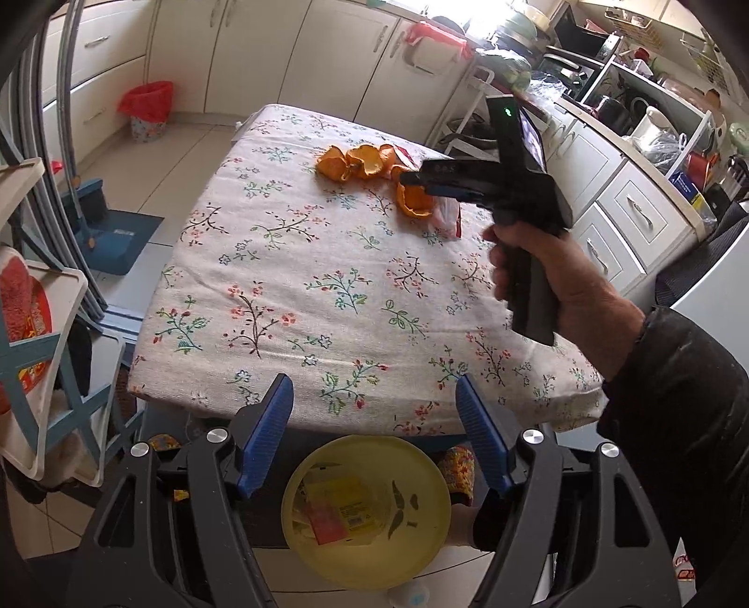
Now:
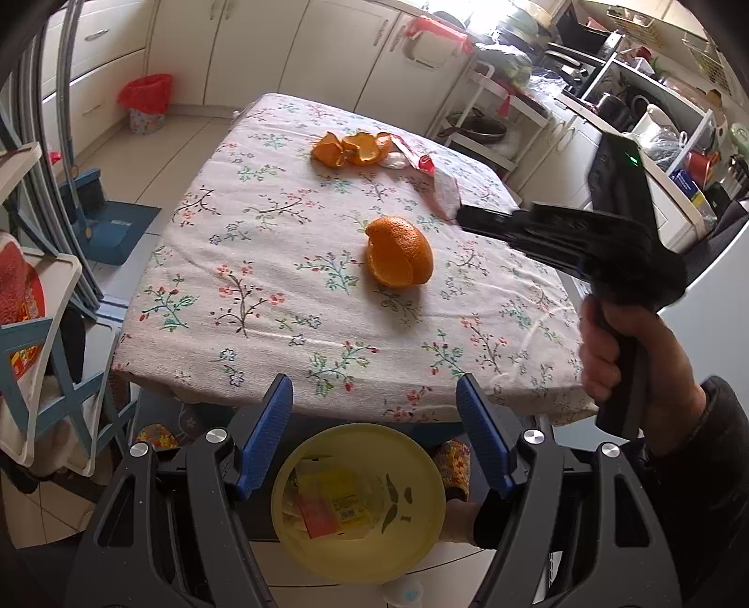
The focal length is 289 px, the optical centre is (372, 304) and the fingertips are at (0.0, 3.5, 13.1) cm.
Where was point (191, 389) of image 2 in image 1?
[208, 410]
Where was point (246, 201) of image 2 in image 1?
[253, 219]
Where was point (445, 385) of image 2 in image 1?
[452, 399]
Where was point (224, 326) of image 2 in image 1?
[238, 347]
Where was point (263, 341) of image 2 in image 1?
[277, 362]
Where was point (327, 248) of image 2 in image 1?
[335, 266]
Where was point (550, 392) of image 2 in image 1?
[553, 401]
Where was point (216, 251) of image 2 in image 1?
[226, 272]
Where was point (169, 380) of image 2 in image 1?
[185, 401]
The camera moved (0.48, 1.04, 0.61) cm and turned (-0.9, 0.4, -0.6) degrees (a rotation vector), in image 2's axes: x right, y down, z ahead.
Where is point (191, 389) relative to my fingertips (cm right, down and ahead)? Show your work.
Match in image 1: (208, 410)
Lens distortion: too large to triangulate
Depth by eye ≈ 13.2 cm
Right of the camera ≈ -10.0 cm
Down from the camera ≈ 4.7 cm
Offset = (right, down, depth) − fingertips = (-10.0, 4.7, 13.2) − (0.0, 3.5, 13.1) = (-10.0, 1.2, 0.1) cm
Would the fingertips close on that exact spot? no
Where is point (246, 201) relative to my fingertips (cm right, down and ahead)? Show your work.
Match in image 1: (253, 219)
Lens distortion: too large to triangulate
Depth by eye ≈ 22.8 cm
Right of the camera ≈ -11.2 cm
Down from the camera ≈ -9.2 cm
Offset = (right, down, depth) − fingertips = (-11.2, -9.2, 22.8) − (0.0, 3.5, 13.1) = (-11.2, -12.7, 9.7) cm
Would the fingertips close on that exact spot? no
